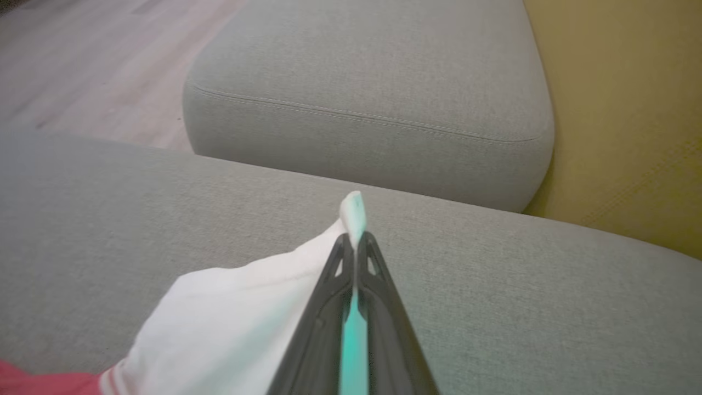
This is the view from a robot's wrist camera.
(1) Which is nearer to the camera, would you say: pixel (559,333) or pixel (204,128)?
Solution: pixel (559,333)
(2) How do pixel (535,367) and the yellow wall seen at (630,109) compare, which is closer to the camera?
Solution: pixel (535,367)
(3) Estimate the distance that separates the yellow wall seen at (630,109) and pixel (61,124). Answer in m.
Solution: 1.440
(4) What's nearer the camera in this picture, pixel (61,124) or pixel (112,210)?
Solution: pixel (112,210)
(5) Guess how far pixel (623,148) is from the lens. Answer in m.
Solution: 0.290
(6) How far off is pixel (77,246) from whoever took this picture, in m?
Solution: 0.206
